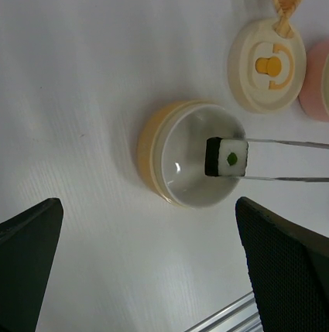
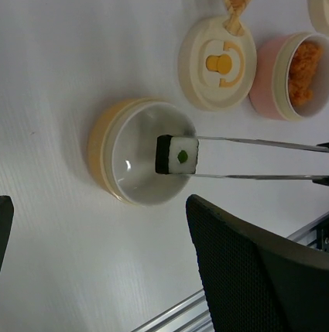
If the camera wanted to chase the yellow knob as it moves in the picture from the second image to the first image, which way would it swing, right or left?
Right.

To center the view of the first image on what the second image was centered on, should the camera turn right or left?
Right.

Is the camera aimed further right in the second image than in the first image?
Yes.

